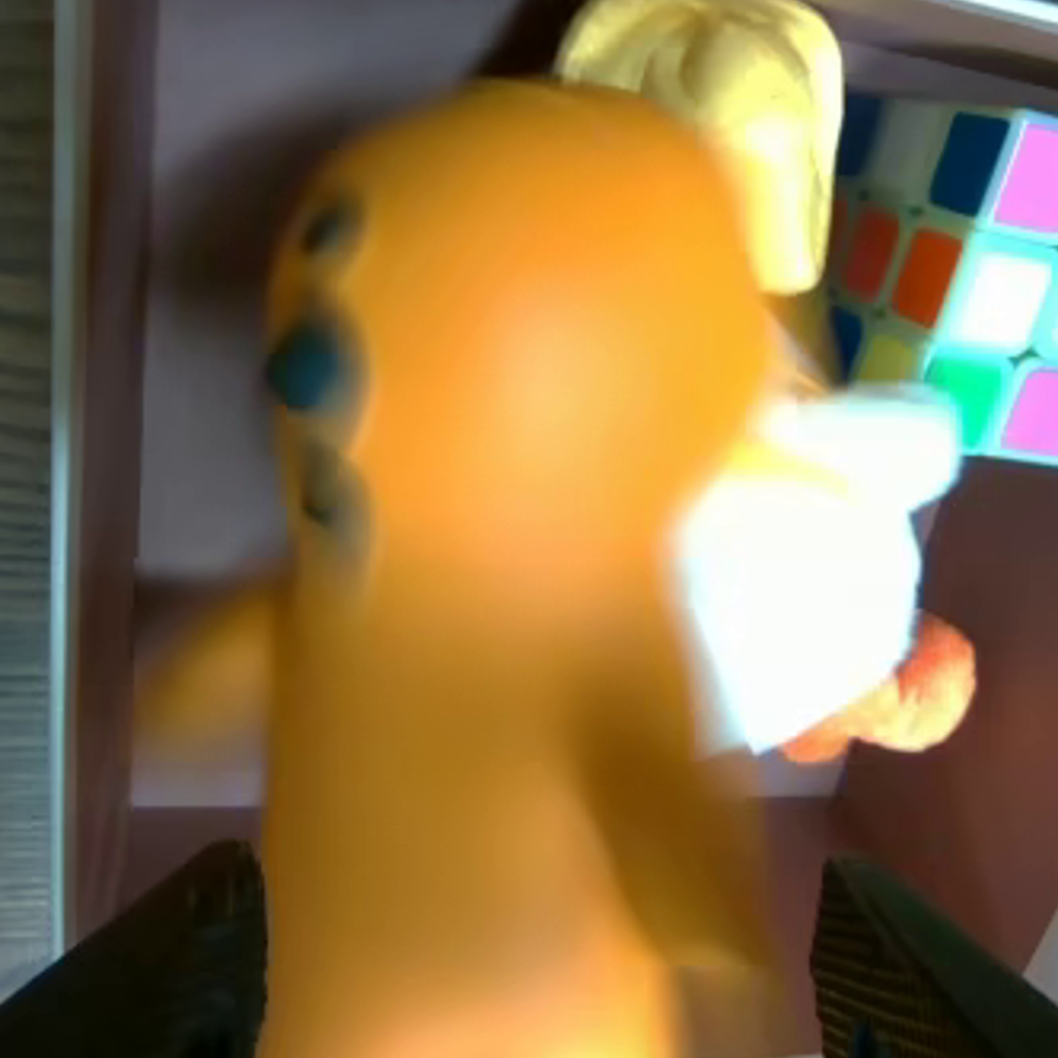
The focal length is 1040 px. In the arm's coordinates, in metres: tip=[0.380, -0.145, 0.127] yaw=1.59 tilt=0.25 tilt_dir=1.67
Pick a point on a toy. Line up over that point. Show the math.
Toy: pixel (1046, 234)
Where the gripper would land: (457, 652)
Offset right in the picture ≈ 0.104 m
Offset up in the picture ≈ 0.044 m
Picture right, in the arm's axes = (cos(yaw), sin(yaw)) = (cos(1.59), sin(1.59)) = (-0.019, 1.000)
Picture up, in the arm's axes = (-sin(yaw), cos(yaw)) = (-1.000, -0.019)
Move = offset right × picture right + offset up × picture up = 0.104 × (-0.019, 1.000) + 0.044 × (-1.000, -0.019) = (-0.046, 0.103) m
Target = tip + move = (0.380, -0.145) + (-0.046, 0.103) = (0.334, -0.042) m
Distance to move = √((-0.046)² + 0.103²) = 0.113 m
Lined up before moving (within 0.02 m)? 0.113 ≥ 0.02, so no
